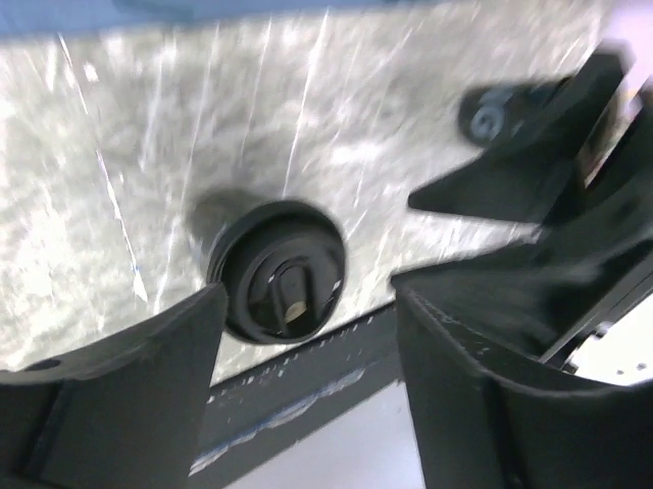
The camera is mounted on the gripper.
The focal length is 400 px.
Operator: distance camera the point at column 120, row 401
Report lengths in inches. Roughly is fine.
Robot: About 3 inches
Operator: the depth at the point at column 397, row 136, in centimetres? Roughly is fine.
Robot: About 37 centimetres
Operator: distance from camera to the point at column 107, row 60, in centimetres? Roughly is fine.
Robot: About 23 centimetres
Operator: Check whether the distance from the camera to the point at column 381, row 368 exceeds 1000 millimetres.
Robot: No
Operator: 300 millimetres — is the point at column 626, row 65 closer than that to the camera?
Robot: Yes
